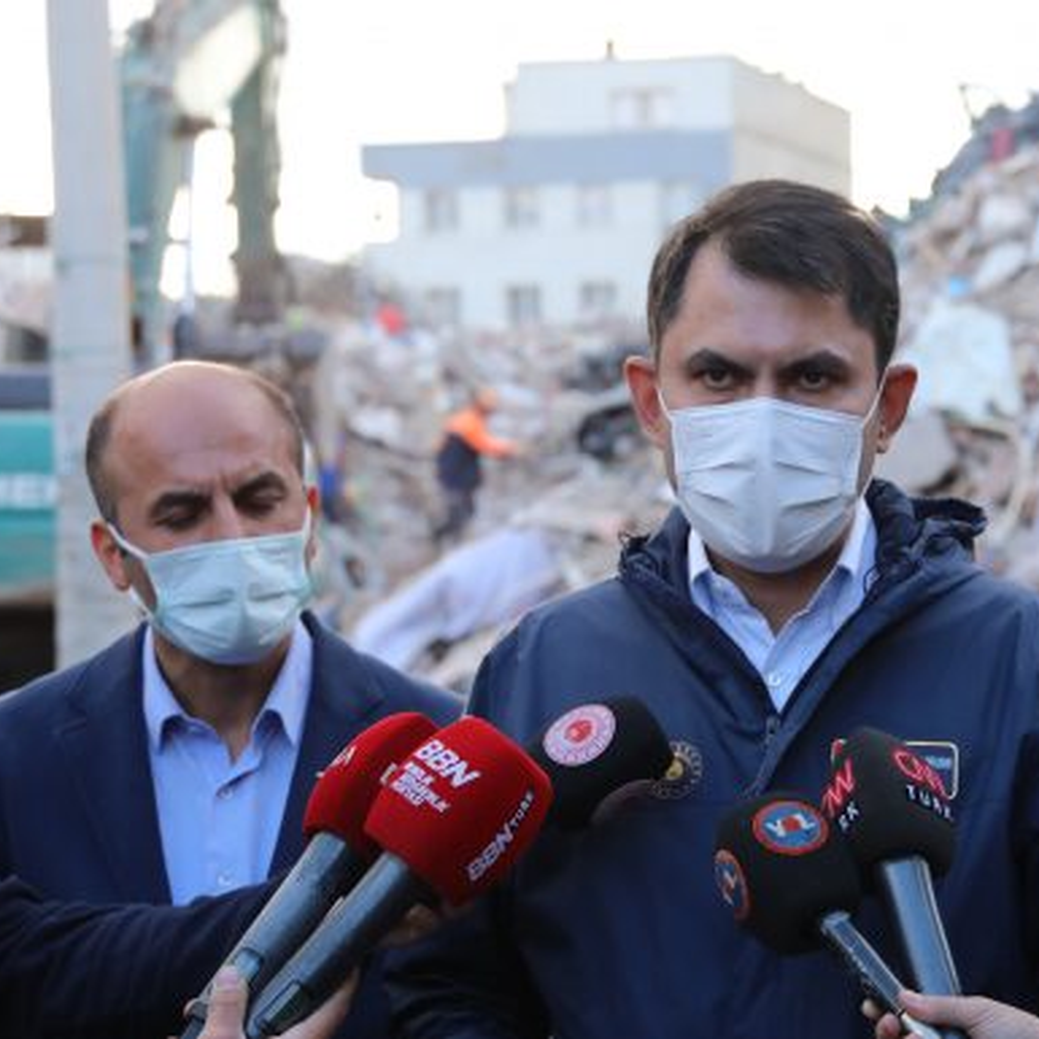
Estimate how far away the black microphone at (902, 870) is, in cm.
234.4
